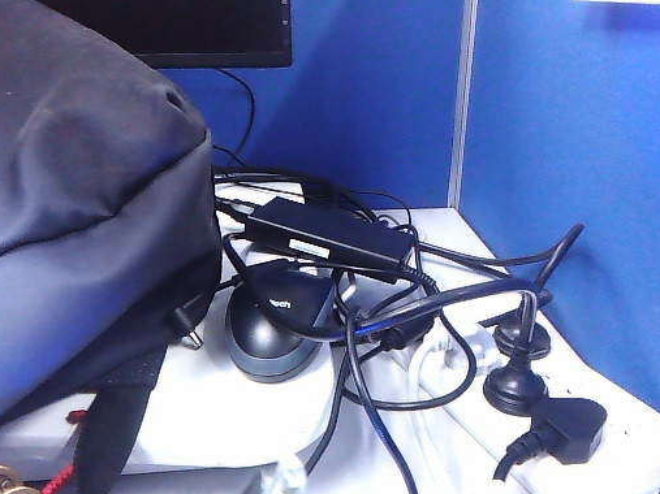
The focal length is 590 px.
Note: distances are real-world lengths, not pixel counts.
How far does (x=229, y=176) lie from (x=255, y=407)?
41.6cm

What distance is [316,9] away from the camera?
0.626 meters

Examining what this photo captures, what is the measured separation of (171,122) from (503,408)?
0.805 feet

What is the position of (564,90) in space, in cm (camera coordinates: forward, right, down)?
(45.4, 17.9, -12.0)

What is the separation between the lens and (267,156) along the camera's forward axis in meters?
0.696

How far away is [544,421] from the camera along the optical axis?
1.074ft

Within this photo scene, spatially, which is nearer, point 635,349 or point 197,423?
point 197,423

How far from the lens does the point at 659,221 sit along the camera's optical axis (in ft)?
1.160

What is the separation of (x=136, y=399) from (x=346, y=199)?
41.7 centimetres

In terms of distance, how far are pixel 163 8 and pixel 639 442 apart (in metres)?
0.473

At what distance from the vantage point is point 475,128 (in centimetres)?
64.3

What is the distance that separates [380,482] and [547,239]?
26.2 centimetres

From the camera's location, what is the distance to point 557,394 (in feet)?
1.166

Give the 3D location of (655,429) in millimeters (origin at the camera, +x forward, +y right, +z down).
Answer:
(338, 184, 103)

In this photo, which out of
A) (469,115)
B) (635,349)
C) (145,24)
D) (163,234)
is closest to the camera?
(163,234)

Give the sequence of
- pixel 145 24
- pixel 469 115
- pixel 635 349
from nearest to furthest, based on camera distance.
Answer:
pixel 635 349 → pixel 145 24 → pixel 469 115

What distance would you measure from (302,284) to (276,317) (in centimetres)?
3.8

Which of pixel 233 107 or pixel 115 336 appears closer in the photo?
pixel 115 336

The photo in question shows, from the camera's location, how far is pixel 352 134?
68.6 centimetres

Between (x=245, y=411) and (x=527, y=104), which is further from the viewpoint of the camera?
(x=527, y=104)

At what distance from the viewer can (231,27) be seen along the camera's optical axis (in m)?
0.515

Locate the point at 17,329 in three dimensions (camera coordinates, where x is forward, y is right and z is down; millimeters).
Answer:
(245, -129, 34)

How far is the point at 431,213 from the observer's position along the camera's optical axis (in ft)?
2.334
